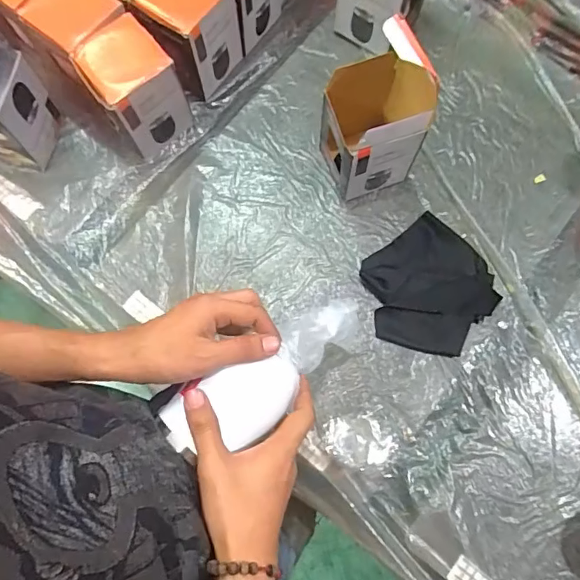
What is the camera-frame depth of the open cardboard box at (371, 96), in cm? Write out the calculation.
Edges: (417, 39), (339, 194)
True size across the view ≈ 19.9 cm
Size in pixels = √((417 − 339)² + (194 − 39)²) = 174 px
Focal length ≈ 490 px
Distance = focal length × true size / size in pixels = 490 × 19.9 / 174 = 56.0 cm
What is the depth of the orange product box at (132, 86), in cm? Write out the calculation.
Edges: (96, 31), (179, 138)
True size across the view ≈ 17.1 cm
Size in pixels = √((179 − 96)² + (138 − 31)²) = 135 px
Distance = focal length × true size / size in pixels = 490 × 17.1 / 135 = 62.1 cm
